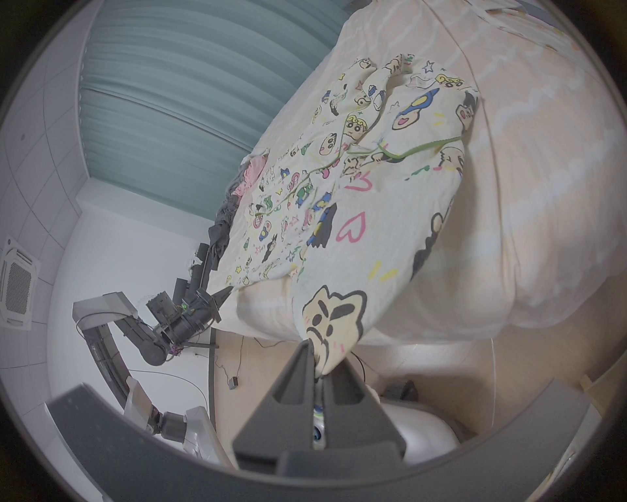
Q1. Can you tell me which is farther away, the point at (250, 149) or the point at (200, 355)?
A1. point at (200, 355)

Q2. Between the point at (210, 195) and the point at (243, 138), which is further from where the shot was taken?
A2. point at (210, 195)

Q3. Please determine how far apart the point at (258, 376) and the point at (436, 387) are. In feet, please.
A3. 4

